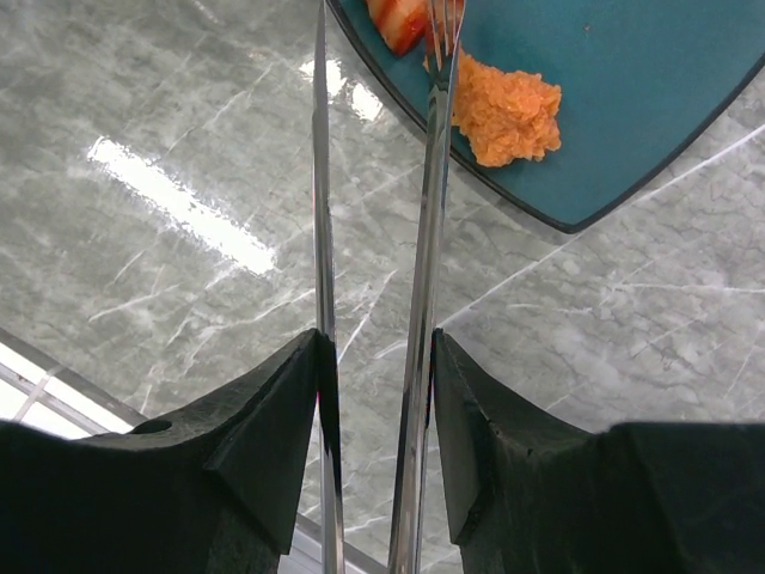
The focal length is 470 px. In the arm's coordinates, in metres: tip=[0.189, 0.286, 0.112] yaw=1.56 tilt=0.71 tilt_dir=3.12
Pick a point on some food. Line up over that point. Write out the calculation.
Food: pixel (506, 113)
Going straight down, the gripper lands at: (381, 287)
Gap right in the picture ≈ 0.053 m
Gap up in the picture ≈ 0.081 m
Picture right, in the arm's axes = (cos(yaw), sin(yaw)) = (cos(1.56), sin(1.56)) = (0.011, 1.000)
Picture up, in the arm's axes = (-sin(yaw), cos(yaw)) = (-1.000, 0.011)
Move = gap right · picture right + gap up · picture up = 0.053 · (0.011, 1.000) + 0.081 · (-1.000, 0.011) = (-0.080, 0.054) m
Goal = tip + move = (0.189, 0.286) + (-0.080, 0.054) = (0.109, 0.340) m
Distance to move = √((-0.080)² + 0.054²) = 0.097 m
Already lined up (within 0.02 m)? 0.097 ≥ 0.02, so no
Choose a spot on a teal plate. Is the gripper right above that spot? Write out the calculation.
Teal plate: pixel (647, 71)
Going straight down, the gripper lands at: (381, 287)
Gap right in the picture ≈ 0.126 m
Gap up in the picture ≈ 0.105 m
Picture right, in the arm's axes = (cos(yaw), sin(yaw)) = (cos(1.56), sin(1.56)) = (0.011, 1.000)
Picture up, in the arm's axes = (-sin(yaw), cos(yaw)) = (-1.000, 0.011)
Move = gap right · picture right + gap up · picture up = 0.126 · (0.011, 1.000) + 0.105 · (-1.000, 0.011) = (-0.104, 0.127) m
Goal = tip + move = (0.189, 0.286) + (-0.104, 0.127) = (0.085, 0.413) m
Distance to move = √((-0.104)² + 0.127²) = 0.164 m
Lined up (within 0.02 m)? 0.164 ≥ 0.02, so no
